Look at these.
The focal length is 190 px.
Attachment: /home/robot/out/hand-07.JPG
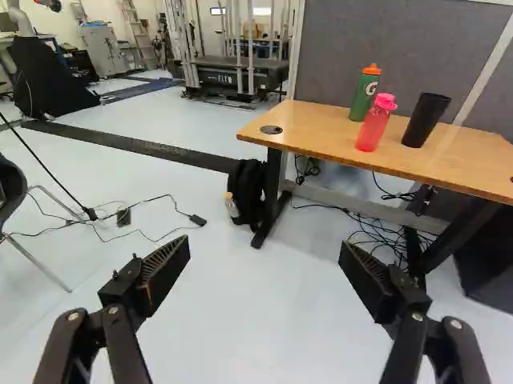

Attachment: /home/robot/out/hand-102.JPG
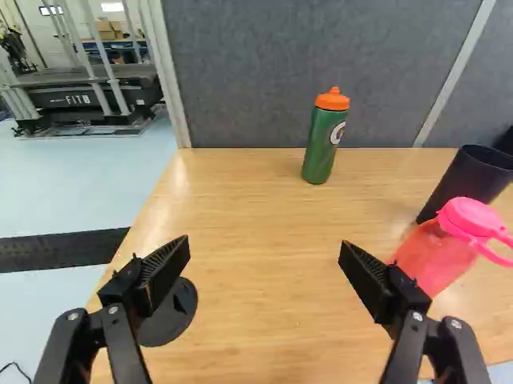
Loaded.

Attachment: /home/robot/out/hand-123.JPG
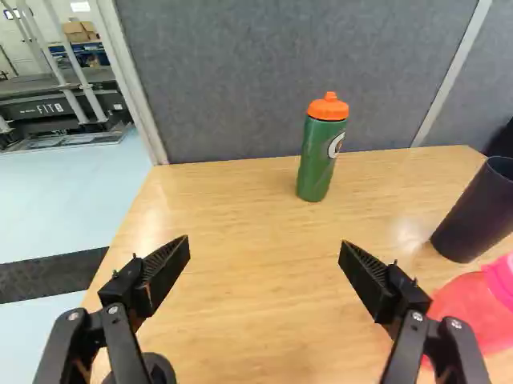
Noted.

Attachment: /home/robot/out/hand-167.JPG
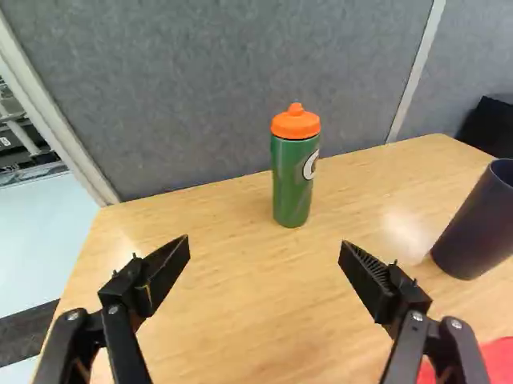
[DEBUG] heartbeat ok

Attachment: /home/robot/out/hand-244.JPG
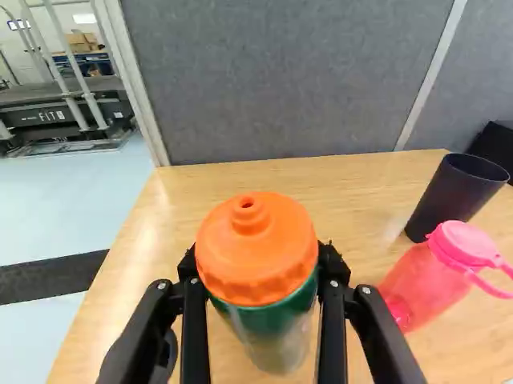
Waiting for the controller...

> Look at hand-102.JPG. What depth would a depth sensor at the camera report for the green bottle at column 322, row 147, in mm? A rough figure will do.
approx. 437 mm
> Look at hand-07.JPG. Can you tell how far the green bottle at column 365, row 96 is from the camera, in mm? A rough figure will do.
approx. 812 mm
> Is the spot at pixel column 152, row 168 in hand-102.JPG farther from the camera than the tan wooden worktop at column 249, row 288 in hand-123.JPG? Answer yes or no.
yes
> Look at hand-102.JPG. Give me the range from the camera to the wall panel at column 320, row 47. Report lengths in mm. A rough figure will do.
approx. 514 mm
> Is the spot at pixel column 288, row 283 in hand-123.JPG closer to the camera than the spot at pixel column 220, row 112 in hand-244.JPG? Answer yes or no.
yes
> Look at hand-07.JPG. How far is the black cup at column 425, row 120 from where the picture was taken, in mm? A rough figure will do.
approx. 631 mm
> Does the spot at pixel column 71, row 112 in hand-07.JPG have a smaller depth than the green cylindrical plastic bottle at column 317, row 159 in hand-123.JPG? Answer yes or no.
no
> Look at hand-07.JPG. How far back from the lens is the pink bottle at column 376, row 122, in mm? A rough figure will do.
approx. 595 mm
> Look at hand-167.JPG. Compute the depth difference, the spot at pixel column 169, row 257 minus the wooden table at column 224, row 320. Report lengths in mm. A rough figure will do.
approx. -120 mm
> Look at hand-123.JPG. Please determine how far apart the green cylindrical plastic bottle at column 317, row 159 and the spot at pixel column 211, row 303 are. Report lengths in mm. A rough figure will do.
approx. 306 mm
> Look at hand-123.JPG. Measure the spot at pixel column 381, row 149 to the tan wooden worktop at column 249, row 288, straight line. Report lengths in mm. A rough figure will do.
approx. 664 mm
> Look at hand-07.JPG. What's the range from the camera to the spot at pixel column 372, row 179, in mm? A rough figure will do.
approx. 1411 mm
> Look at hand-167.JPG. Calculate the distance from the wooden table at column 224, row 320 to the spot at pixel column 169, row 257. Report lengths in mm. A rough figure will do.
approx. 174 mm
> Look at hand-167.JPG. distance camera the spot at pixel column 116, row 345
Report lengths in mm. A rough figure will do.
approx. 84 mm
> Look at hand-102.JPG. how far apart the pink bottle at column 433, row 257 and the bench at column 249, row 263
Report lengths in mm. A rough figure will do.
approx. 251 mm
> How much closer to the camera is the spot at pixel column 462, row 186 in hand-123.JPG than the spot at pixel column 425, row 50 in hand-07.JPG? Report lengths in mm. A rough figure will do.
330 mm
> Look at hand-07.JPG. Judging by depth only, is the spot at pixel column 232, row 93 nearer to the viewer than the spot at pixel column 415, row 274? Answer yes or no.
no
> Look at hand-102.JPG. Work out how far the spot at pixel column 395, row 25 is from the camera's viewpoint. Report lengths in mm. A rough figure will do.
approx. 493 mm
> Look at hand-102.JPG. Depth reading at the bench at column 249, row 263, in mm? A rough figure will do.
approx. 326 mm
